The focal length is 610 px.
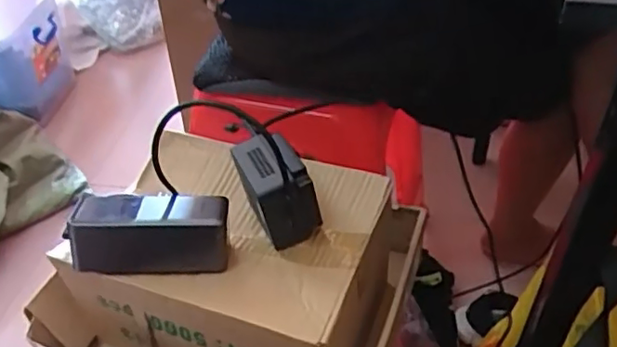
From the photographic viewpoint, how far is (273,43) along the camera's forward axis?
65.7 cm

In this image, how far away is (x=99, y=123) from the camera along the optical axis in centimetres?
154.6

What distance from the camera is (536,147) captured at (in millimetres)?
933

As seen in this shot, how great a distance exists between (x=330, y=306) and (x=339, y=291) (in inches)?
0.62

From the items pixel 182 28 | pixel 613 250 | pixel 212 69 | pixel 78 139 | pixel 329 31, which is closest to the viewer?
pixel 613 250

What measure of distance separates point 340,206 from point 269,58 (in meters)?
0.214

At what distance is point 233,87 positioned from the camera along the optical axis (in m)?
0.747

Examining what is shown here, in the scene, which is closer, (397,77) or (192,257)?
(192,257)

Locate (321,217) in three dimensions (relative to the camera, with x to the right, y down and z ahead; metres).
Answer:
(0.011, 0.039, 0.540)

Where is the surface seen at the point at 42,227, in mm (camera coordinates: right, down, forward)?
(-506, 103, 1168)

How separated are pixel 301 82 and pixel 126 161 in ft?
2.977

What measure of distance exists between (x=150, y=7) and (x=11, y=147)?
61.3 centimetres

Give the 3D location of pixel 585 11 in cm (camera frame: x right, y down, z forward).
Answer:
(15.2, -8.9, 33.7)

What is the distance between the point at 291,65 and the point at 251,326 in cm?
31.9

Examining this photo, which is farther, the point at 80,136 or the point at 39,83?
the point at 80,136

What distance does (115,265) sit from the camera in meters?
0.505

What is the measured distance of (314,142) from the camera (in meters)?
0.767

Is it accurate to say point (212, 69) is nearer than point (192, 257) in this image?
No

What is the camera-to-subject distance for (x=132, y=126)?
4.984 feet

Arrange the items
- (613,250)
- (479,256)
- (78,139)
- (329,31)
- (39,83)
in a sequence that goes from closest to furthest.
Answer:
1. (613,250)
2. (329,31)
3. (479,256)
4. (39,83)
5. (78,139)

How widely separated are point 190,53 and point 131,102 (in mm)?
572

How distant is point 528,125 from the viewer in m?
0.892

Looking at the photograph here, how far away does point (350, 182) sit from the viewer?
0.588 meters
